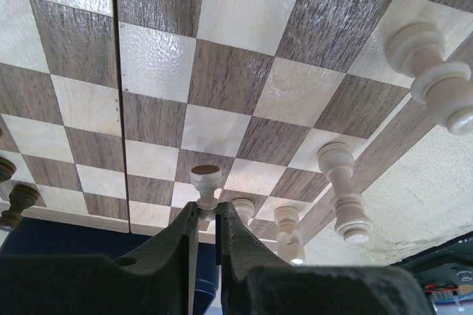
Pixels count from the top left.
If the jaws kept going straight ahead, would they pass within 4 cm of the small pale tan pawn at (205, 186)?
yes
